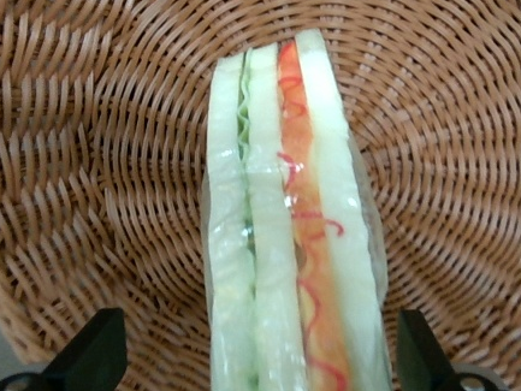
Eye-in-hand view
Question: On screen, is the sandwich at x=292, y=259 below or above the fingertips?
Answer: above

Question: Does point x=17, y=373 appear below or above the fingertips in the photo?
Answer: below

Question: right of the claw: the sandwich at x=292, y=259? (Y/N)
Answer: Y

